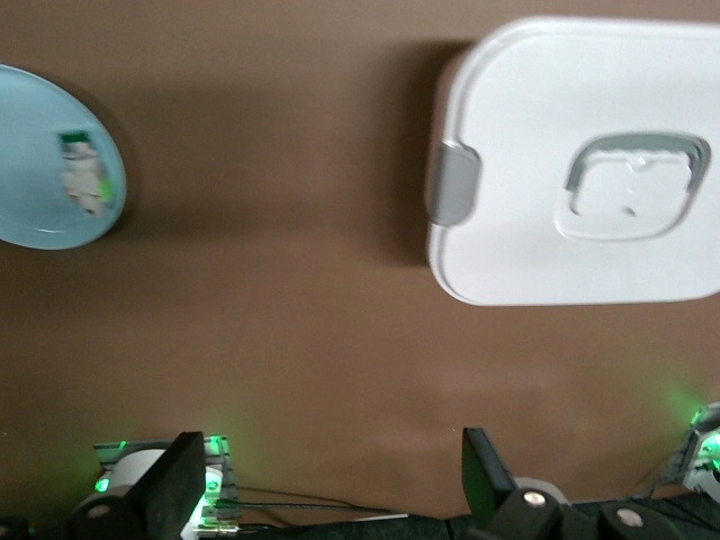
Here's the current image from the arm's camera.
Q: Which is closer to the camera if you compare point (150, 449) and point (492, 474)?
A: point (492, 474)
Q: Estimate how far from the lens point (650, 491) is. I need it in meters. A rough figure will do. Digits only.
A: 0.90
Q: Can you tell how far point (569, 410) is from the camera? I need it in meters. A rough figure will do. Digits only.
A: 0.74
